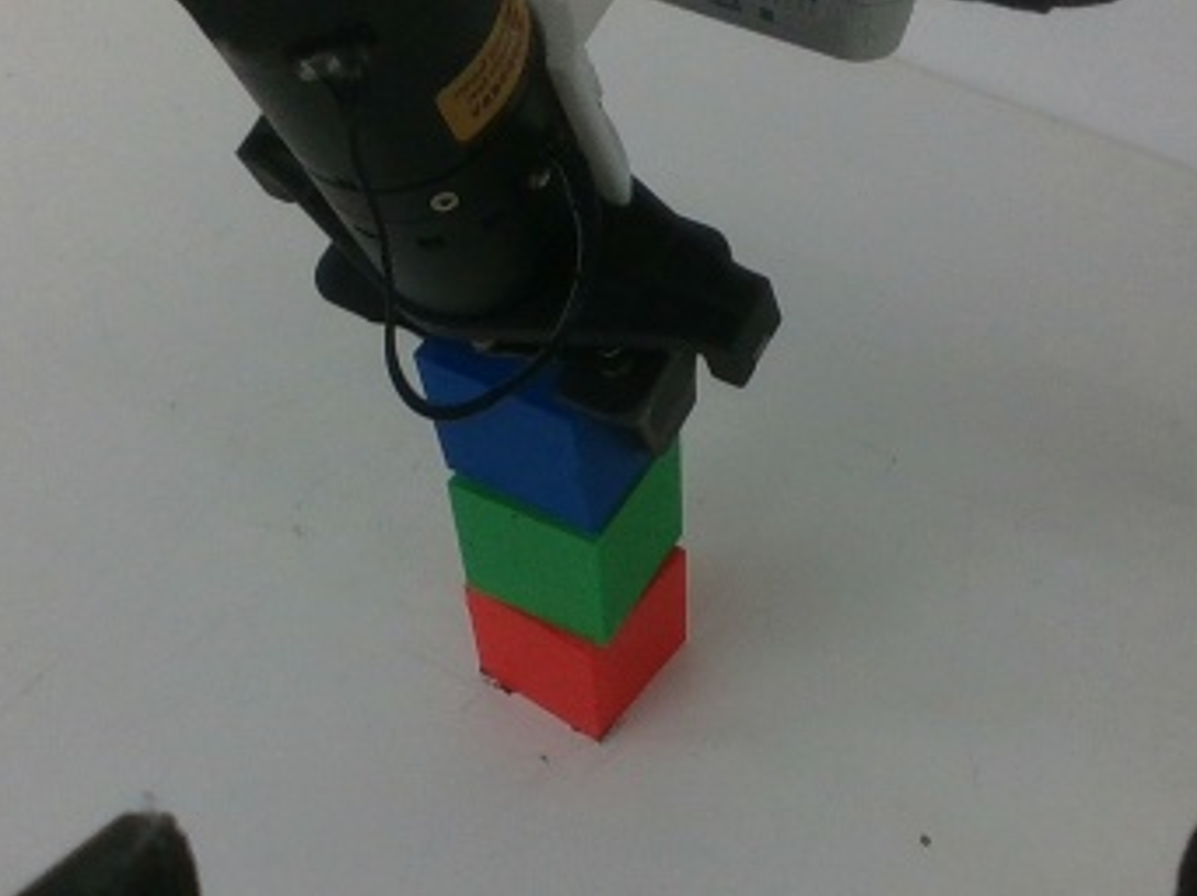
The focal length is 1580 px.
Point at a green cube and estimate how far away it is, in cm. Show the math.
Location: (568, 572)
Opposite edges: (468, 569), (676, 539)
Size in pixels = √((676 - 468)² + (569 - 539)²) = 210 px
Real size ≈ 6.4 cm
Depth = focal length × real size / size in pixels = 1580 × 6.4 / 210 = 48.2 cm
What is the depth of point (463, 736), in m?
0.519
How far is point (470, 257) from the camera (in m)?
0.332
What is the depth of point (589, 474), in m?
0.420
